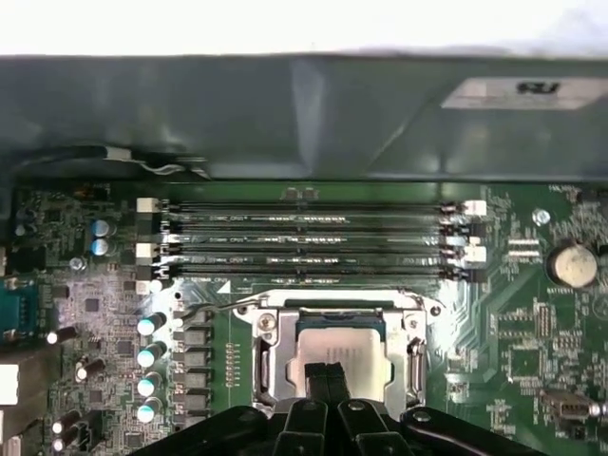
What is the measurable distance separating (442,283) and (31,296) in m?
0.201

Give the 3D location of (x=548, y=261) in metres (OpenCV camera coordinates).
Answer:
(0.120, 0.015, 0.182)

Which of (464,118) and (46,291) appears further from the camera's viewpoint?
(46,291)

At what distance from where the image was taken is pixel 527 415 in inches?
7.24

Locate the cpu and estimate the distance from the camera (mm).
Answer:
(342, 345), 176 mm

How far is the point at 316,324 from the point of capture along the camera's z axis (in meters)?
0.178

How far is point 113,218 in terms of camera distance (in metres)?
0.185

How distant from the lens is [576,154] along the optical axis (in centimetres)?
12.8

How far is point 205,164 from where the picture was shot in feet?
0.549

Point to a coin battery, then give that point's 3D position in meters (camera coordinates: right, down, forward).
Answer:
[572, 263], at (0.129, 0.015, 0.178)

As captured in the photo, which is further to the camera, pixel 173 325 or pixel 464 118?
pixel 173 325

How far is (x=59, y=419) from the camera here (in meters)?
0.177

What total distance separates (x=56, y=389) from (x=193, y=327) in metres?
0.076

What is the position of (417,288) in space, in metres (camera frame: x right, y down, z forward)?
(0.056, 0.027, 0.183)

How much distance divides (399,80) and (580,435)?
0.201 m

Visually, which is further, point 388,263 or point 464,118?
point 388,263

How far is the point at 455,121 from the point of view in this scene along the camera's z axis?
94mm

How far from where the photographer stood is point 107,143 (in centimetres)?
13.2

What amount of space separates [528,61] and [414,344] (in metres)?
0.144
